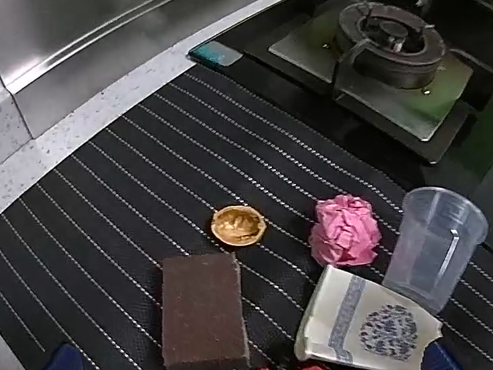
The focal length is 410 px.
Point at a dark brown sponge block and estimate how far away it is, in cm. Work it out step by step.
Pixel: (205, 337)
Endpoints: (163, 316), (241, 311)
Apparent size = sqrt((241 - 163)^2 + (316 - 311)^2) = 78 px
True size: about 4.7 cm
Depth = focal length * true size / apparent size = 410 * 4.7 / 78 = 24.7 cm
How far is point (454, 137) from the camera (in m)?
0.349
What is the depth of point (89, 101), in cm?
36.3
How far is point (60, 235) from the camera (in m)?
0.290
